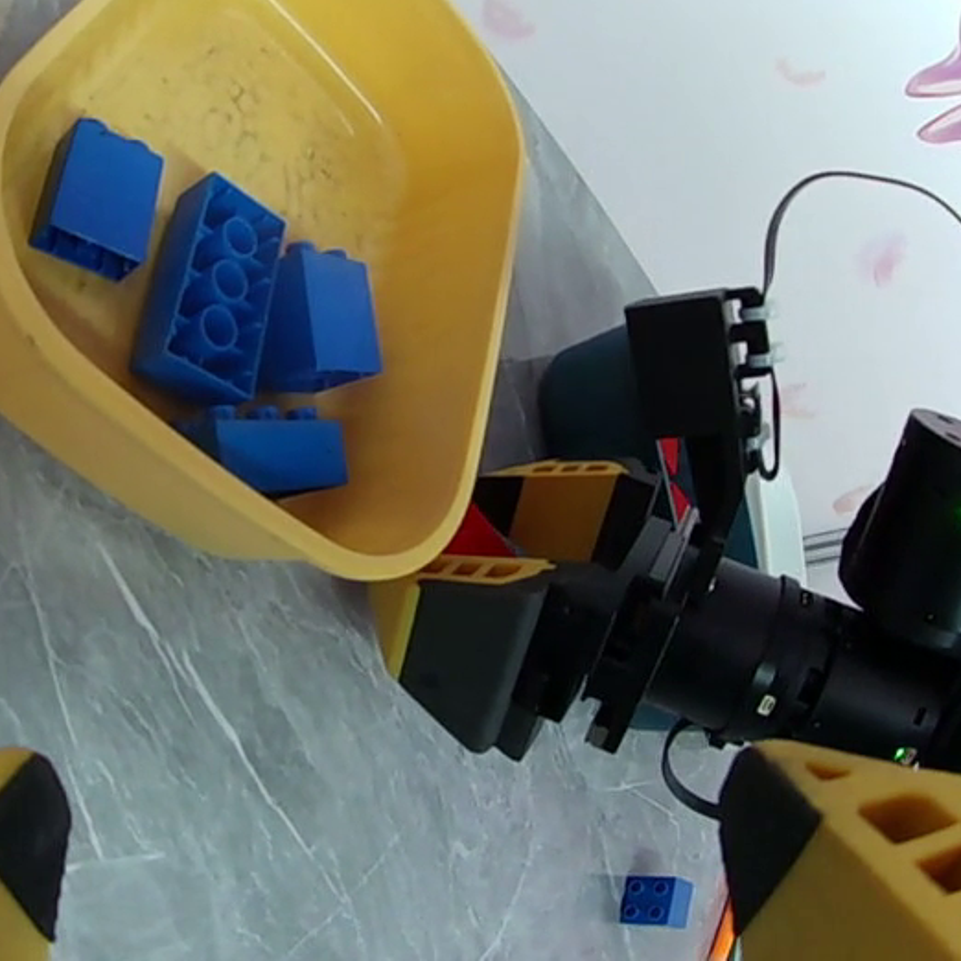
the yellow tray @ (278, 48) in-plane gripper correction ... 0.051 m left and 0.086 m up
the small blue brick @ (100, 197) in-plane gripper correction ... 0.084 m left and 0.048 m up
end effector to the small blue brick @ (100, 197) axial ... 0.146 m
depth reading for the yellow tray ... 0.298 m
